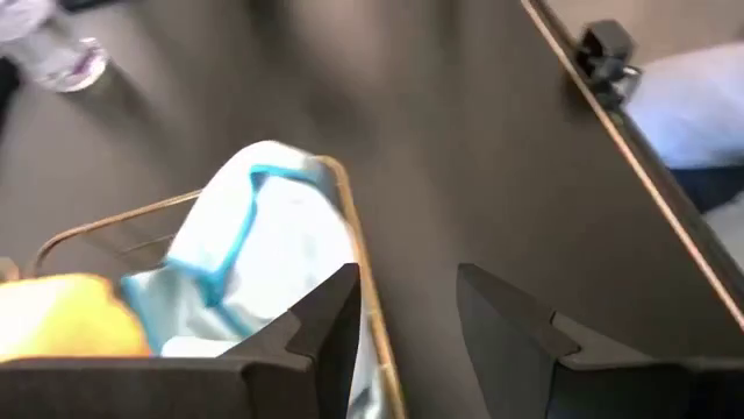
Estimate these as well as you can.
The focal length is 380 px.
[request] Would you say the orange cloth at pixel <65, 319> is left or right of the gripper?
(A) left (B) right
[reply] A
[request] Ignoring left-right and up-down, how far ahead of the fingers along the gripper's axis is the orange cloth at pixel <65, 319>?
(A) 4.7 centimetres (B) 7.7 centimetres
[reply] B
